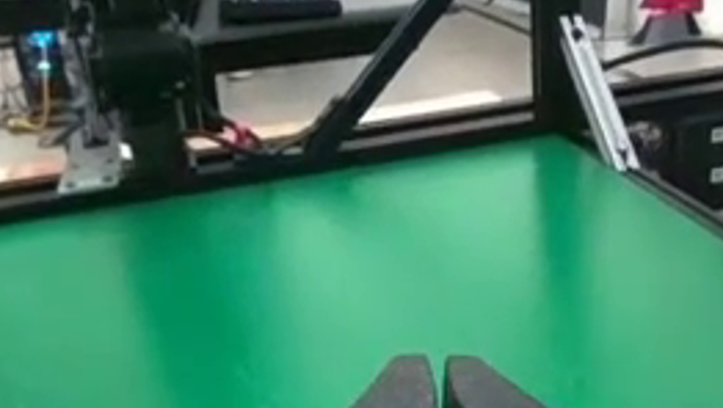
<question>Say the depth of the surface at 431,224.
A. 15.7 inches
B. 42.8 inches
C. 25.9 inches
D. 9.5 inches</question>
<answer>C</answer>
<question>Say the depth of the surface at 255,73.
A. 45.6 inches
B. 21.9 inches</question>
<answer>A</answer>
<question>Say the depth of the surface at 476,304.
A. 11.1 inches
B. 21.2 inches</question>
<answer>B</answer>
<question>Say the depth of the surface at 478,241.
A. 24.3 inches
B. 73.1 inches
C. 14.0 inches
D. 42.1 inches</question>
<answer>A</answer>
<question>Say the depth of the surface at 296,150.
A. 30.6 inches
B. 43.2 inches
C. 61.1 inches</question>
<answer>A</answer>
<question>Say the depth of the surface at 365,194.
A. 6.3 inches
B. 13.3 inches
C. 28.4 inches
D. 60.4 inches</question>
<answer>C</answer>
